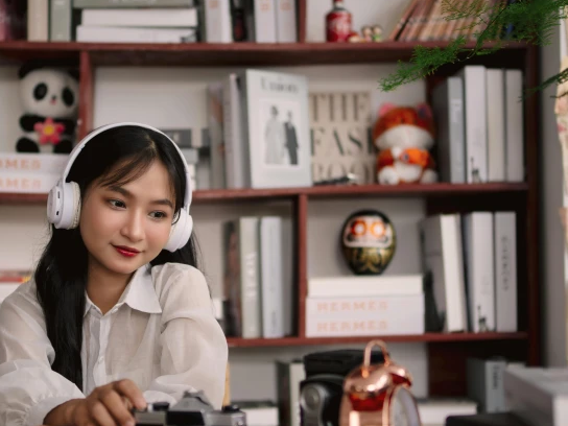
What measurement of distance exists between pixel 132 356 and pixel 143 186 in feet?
1.04

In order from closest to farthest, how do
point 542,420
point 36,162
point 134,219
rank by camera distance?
point 542,420 → point 134,219 → point 36,162

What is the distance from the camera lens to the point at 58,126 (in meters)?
2.11

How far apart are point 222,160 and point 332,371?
57.3 inches

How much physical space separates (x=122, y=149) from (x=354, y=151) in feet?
3.80

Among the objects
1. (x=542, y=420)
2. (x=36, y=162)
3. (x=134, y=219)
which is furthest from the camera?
(x=36, y=162)

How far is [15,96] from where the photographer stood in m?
2.25

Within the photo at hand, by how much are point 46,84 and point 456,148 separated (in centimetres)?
117

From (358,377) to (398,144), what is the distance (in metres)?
1.54

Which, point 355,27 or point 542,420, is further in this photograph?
point 355,27

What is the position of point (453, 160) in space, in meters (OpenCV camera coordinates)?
(0.47, -0.15, 2.11)

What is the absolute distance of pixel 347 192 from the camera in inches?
81.6

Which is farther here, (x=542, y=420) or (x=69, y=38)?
(x=69, y=38)

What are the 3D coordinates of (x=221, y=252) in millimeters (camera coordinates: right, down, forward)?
(-188, 119, 2262)

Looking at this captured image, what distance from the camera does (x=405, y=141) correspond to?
216 cm

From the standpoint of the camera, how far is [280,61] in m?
2.24

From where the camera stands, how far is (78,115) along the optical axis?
2093 mm

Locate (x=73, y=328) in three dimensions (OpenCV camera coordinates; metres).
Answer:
(-0.36, 0.20, 1.26)

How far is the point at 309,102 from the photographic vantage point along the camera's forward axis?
7.53 feet

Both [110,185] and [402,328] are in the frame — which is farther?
[402,328]

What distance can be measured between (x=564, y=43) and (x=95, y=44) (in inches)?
49.0

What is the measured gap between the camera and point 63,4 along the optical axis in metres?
2.04

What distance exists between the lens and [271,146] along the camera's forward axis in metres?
2.10
